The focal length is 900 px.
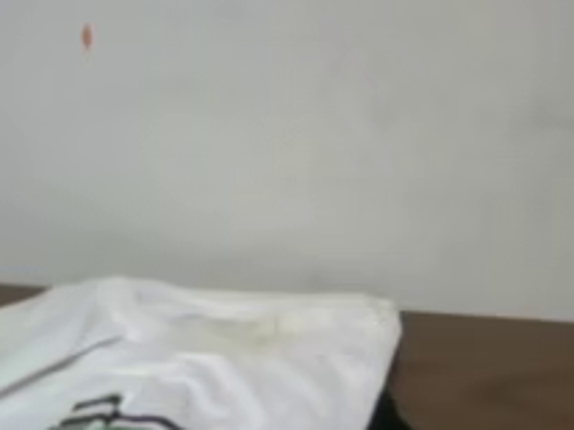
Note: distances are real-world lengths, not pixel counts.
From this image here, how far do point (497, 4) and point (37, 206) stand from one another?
0.32 metres

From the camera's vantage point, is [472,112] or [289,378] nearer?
[289,378]

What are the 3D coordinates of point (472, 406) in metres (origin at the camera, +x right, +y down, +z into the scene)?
(0.106, 0.110, 0.506)

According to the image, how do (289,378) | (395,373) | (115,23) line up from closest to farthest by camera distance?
(289,378)
(395,373)
(115,23)

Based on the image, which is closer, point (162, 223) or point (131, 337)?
point (131, 337)

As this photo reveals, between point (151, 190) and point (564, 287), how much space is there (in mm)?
280

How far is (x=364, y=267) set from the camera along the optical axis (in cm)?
61.6

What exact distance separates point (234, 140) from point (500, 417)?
24.3 centimetres

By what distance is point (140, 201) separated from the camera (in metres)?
0.62

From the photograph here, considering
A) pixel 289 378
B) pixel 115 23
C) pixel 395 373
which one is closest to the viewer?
pixel 289 378

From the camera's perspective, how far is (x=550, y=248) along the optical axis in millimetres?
594

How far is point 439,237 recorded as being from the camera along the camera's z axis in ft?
1.98

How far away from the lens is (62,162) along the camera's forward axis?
2.036ft

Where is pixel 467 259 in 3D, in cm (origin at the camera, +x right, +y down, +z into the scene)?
(12.2, 2.9, 60.5)

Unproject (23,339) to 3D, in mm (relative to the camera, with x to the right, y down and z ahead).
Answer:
(-140, 70, 536)

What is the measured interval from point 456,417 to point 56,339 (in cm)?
22.6

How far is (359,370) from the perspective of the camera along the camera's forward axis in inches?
20.17

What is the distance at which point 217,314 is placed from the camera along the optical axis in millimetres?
576

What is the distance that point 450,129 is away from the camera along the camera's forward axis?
0.58 m

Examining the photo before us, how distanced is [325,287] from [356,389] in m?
0.14

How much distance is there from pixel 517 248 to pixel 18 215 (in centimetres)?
32.4

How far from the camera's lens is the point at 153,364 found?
521 mm

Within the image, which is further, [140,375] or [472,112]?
[472,112]
